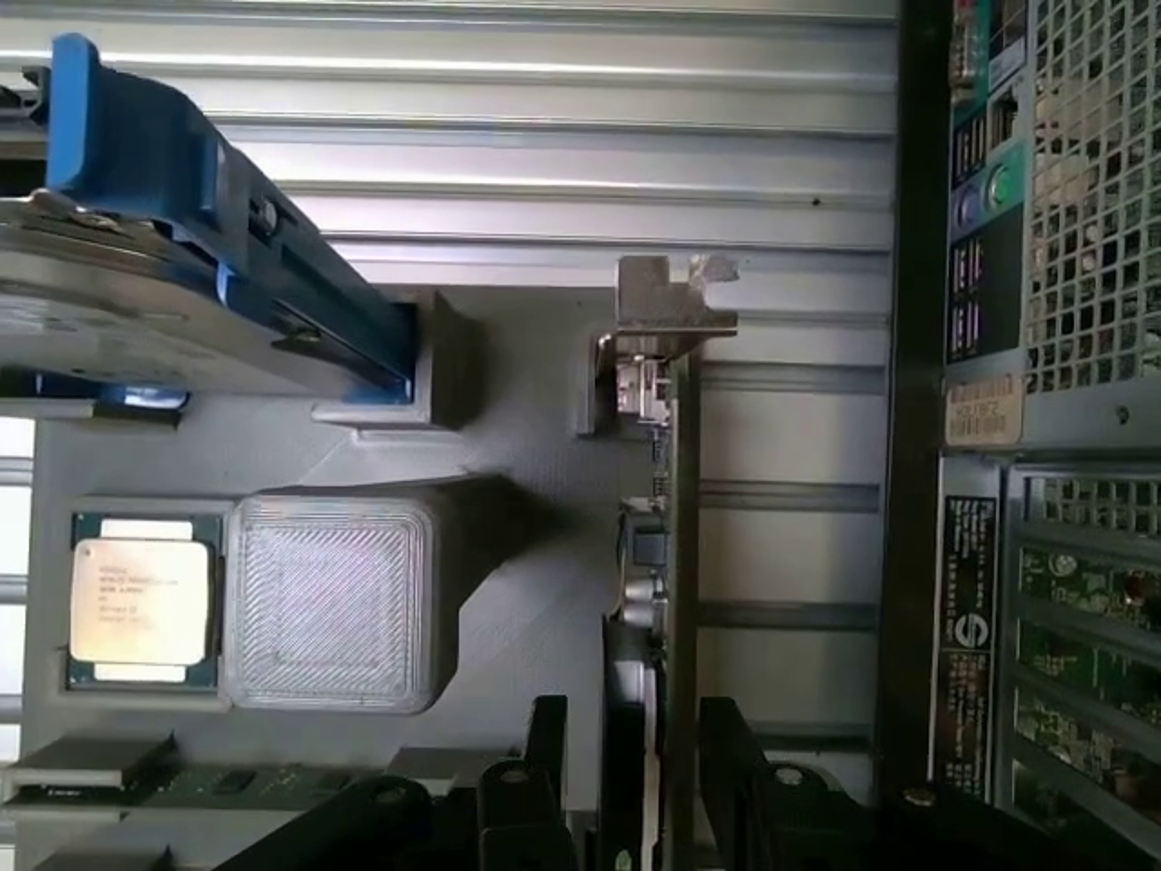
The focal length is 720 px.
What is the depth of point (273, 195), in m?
0.112
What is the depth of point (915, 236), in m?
0.219
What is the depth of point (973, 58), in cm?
20.6
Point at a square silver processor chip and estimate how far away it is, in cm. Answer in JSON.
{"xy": [138, 608], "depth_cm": 21.7}
